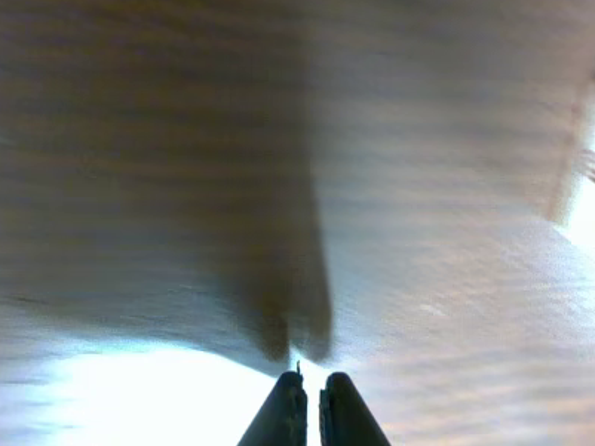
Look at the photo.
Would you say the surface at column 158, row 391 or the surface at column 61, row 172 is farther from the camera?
The surface at column 158, row 391
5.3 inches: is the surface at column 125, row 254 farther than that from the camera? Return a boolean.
False
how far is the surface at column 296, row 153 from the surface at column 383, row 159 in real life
0.6 inches
